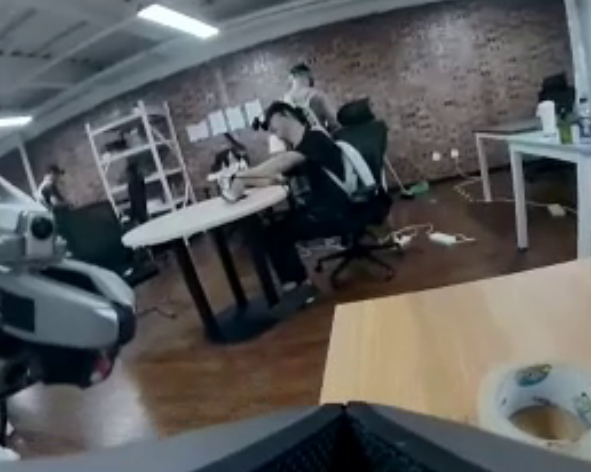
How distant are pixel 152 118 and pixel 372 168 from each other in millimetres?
3454

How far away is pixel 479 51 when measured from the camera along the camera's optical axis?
11.149 feet

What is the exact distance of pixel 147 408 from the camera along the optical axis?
1.56m

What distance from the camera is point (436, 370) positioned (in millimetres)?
324

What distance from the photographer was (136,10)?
322.5cm

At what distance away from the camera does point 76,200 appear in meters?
5.24

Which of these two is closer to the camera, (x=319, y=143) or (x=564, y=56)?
(x=319, y=143)

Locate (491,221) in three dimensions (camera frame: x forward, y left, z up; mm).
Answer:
(2481, -1555, 121)

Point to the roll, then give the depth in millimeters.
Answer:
[553, 404], 221 millimeters

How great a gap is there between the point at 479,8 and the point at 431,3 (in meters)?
0.57

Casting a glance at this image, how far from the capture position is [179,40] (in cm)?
388.7

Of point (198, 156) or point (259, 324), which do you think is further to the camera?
point (198, 156)

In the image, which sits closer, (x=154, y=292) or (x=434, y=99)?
(x=154, y=292)

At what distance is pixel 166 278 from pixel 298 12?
10.755ft

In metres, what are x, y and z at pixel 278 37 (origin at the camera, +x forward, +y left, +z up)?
(3.827, 0.253, 2.361)

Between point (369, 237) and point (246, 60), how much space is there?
9.613 feet

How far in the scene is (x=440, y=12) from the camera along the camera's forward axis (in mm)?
3346

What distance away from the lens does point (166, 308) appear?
270.1 centimetres
